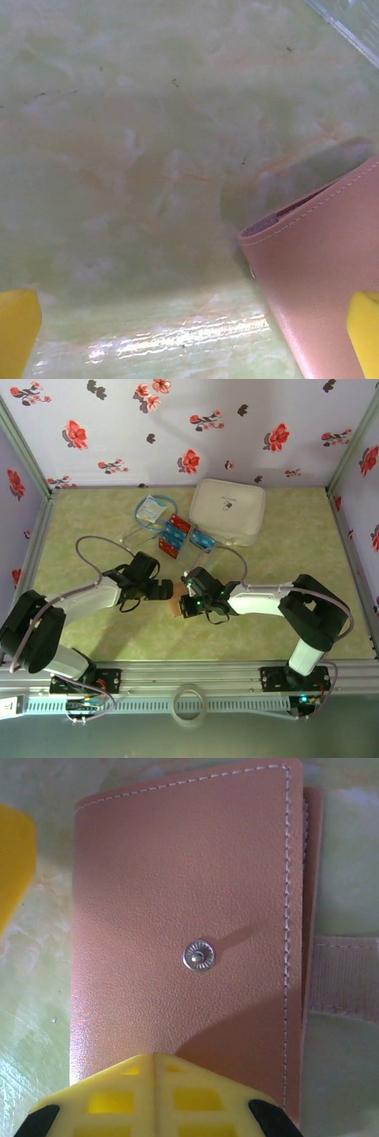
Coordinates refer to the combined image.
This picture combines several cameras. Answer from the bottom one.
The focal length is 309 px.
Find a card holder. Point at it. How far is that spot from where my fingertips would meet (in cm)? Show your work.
Where the fingertips would meet: pixel (153, 1068), depth ≈ 9.3 cm
Card holder: pixel (185, 899), depth ≈ 8.8 cm
Forward = object depth - fingertip depth = 8.8 - 9.3 = -0.5 cm
Right of the fingertips ≈ 0.9 cm
Down from the fingertips ≈ -5.0 cm
Straight-line distance = sqrt(forward^2 + right^2 + down^2) = sqrt((-0.5)^2 + 0.9^2 + (-5.0)^2) = 5.1 cm
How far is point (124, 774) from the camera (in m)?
0.116
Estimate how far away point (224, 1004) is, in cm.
8.5
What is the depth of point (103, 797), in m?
0.100
